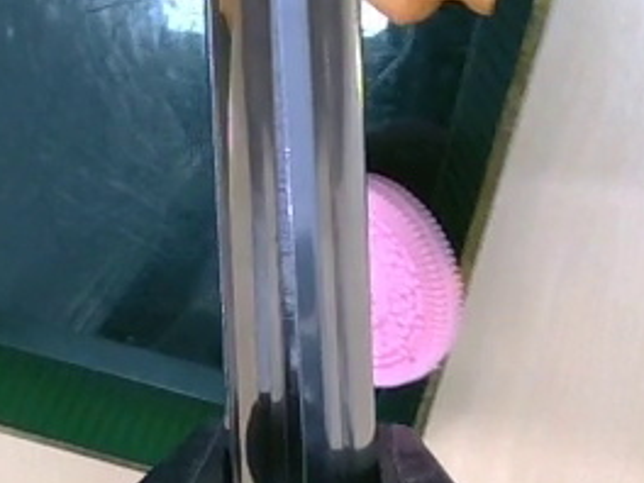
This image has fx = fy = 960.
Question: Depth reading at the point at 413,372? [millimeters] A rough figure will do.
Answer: Around 186 mm.

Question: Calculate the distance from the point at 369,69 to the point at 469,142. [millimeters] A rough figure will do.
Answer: Around 23 mm.

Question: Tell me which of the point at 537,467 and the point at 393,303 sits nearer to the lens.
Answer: The point at 393,303.

